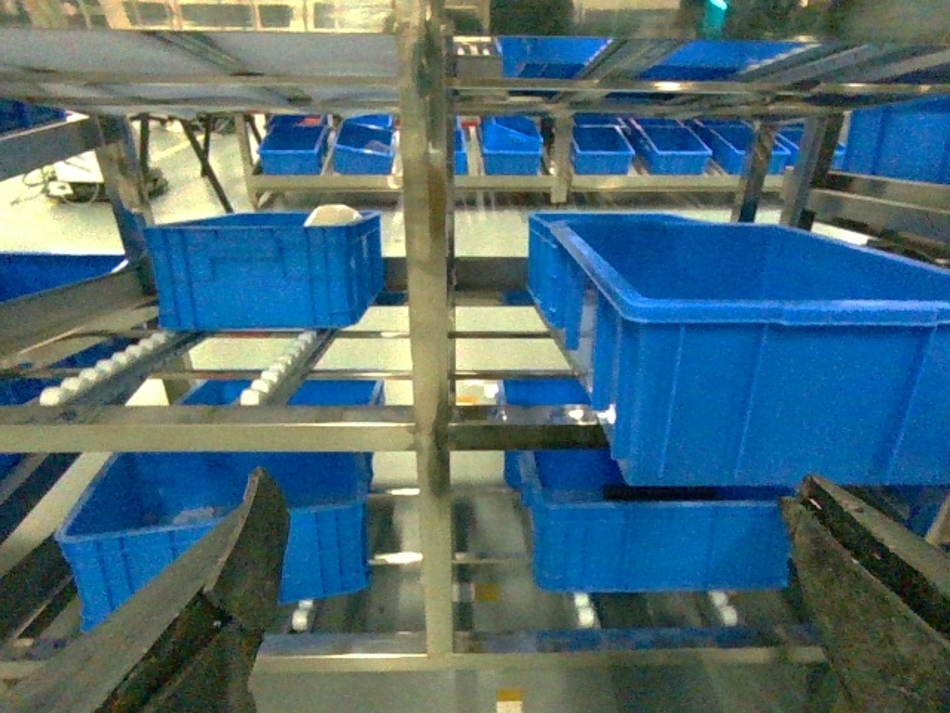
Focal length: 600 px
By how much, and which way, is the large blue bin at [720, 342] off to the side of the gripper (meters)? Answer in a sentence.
The lateral offset of the large blue bin at [720, 342] from the gripper fingertips is 0.172 meters right.

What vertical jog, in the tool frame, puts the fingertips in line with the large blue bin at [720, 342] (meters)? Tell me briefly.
Move the gripper 0.152 meters down.

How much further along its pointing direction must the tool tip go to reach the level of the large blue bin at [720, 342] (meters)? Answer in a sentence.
Measured along the approach axis, the fingertips are short of the large blue bin at [720, 342] by 0.338 meters.

